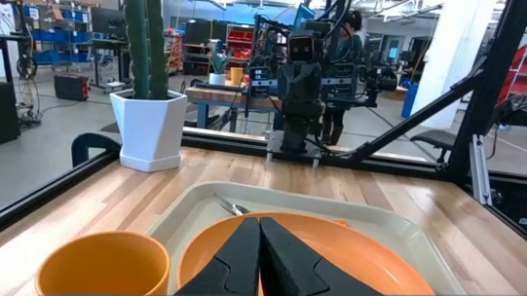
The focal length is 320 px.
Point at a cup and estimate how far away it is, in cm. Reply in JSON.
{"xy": [111, 263], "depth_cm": 22.3}
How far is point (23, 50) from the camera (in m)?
3.436
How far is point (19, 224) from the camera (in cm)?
40.6
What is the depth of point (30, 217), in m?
0.423
